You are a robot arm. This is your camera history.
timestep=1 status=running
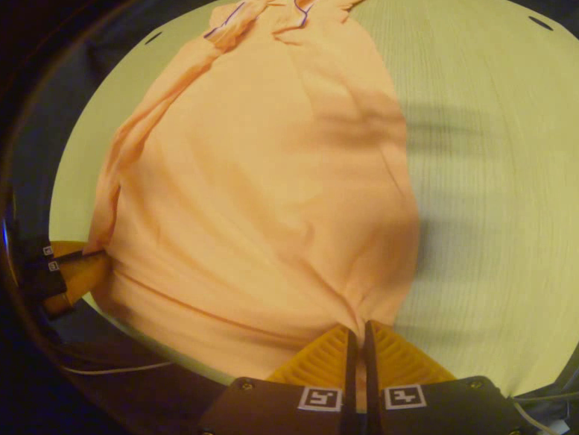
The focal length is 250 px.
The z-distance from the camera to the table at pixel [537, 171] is 3.6 inches.
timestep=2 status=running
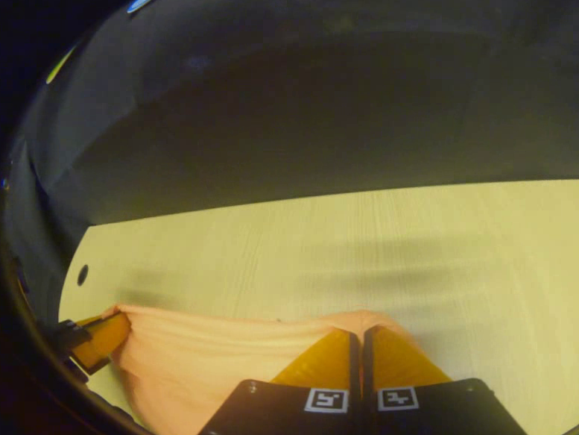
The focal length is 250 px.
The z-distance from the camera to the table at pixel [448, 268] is 7.5 inches.
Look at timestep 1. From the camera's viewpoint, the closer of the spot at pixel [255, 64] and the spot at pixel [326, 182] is the spot at pixel [326, 182].
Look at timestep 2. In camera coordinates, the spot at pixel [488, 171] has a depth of 8.5 inches.
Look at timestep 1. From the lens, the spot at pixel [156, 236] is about 6.9 inches away.
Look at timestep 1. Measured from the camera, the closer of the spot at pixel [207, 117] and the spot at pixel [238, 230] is the spot at pixel [238, 230].
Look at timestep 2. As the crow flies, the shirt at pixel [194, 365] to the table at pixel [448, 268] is 11.5 inches.
